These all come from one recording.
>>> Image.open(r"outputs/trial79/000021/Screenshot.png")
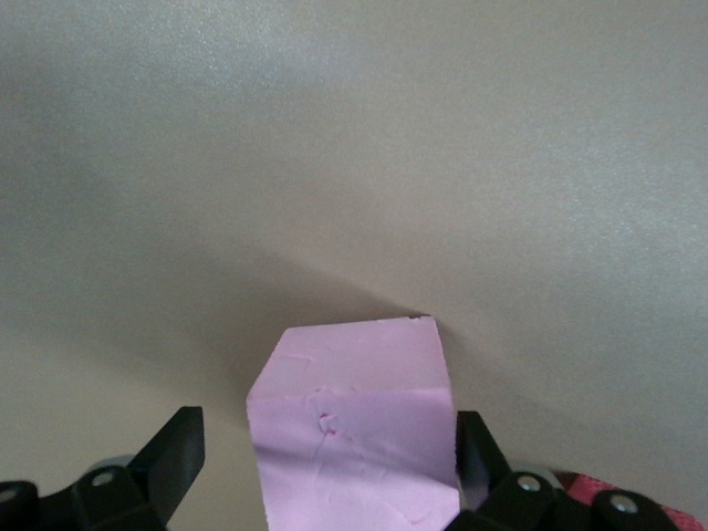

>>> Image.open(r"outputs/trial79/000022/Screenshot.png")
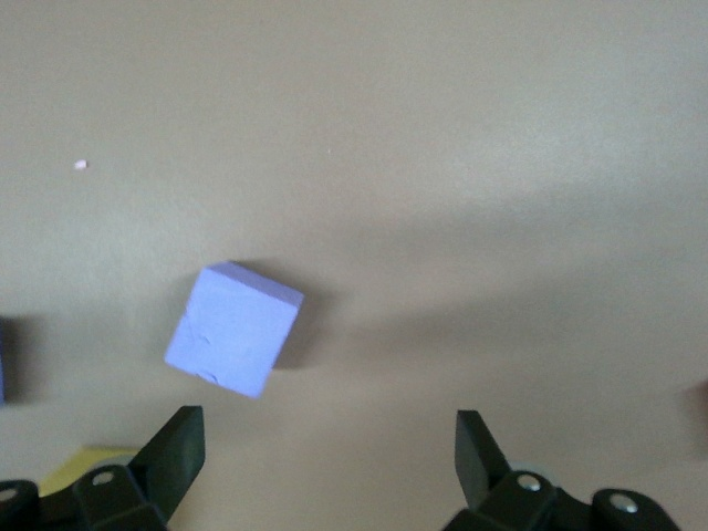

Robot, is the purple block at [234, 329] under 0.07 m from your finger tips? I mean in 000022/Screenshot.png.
no
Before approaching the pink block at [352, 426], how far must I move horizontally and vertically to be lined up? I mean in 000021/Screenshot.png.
0.009 m to the right, then 0.019 m up
